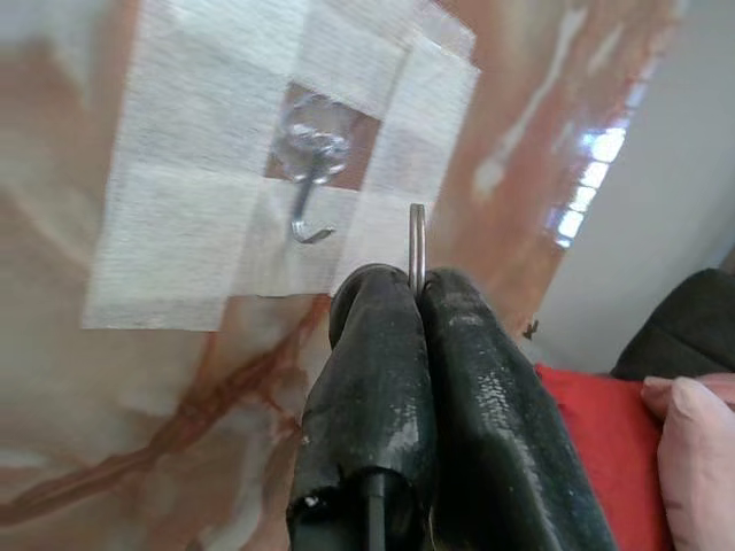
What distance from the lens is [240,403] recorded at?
0.475ft

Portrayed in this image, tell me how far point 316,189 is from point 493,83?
0.240 ft

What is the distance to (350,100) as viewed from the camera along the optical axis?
0.12 meters

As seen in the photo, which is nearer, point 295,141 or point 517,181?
point 295,141

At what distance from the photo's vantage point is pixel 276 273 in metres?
0.13

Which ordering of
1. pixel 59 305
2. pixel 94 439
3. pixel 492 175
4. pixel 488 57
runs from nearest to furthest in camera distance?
pixel 59 305
pixel 94 439
pixel 488 57
pixel 492 175

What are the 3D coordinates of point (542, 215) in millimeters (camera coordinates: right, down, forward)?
(86, -24, 216)

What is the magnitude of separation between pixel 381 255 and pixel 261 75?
0.07 m

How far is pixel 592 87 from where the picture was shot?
0.625ft

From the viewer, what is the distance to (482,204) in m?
0.18

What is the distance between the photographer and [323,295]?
145 mm

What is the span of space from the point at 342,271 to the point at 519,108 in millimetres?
89

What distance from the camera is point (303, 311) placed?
0.14m

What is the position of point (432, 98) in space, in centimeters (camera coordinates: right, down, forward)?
(2.1, -5.0, 13.5)

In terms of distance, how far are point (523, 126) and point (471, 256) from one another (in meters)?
0.06

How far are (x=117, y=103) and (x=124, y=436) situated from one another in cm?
8.6

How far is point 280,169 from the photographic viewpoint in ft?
0.37

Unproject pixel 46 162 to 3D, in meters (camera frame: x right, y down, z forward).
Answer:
(-0.057, -0.019, 0.082)

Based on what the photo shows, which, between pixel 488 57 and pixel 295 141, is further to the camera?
pixel 488 57

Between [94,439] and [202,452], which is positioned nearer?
[94,439]

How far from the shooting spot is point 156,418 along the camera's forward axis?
12.6cm

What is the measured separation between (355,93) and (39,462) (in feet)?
0.39

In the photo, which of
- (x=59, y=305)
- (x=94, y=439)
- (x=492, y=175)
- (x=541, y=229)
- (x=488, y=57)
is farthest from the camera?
(x=541, y=229)
